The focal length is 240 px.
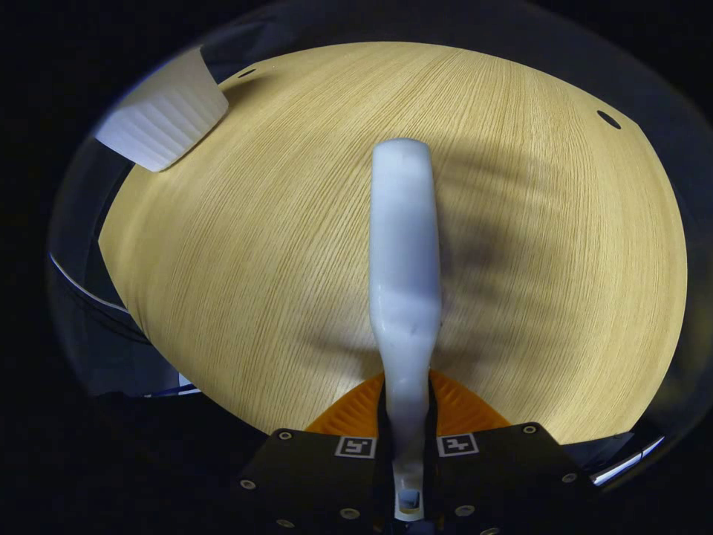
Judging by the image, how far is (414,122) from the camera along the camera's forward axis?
0.16 meters

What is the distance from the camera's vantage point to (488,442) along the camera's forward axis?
4.9 centimetres

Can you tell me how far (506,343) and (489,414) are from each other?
7.1 centimetres

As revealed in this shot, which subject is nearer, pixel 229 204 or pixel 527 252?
pixel 527 252

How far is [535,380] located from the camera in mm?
114

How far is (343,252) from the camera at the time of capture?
0.510 ft

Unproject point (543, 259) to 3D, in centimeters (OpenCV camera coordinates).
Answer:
(12.1, -0.9, 12.6)

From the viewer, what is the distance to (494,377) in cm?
12.2

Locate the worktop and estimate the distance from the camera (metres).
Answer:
(552,297), 0.121 metres

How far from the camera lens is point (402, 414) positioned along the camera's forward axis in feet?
0.27

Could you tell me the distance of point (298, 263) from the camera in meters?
0.16

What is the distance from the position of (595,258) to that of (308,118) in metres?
0.28

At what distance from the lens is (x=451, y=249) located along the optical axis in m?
0.14

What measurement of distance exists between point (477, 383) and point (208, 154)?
0.36 metres

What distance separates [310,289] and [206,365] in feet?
0.45

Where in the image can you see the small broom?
(405, 253)

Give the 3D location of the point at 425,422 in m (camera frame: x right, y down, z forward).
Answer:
(0.026, 0.072, 0.078)

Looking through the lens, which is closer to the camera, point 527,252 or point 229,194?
point 527,252
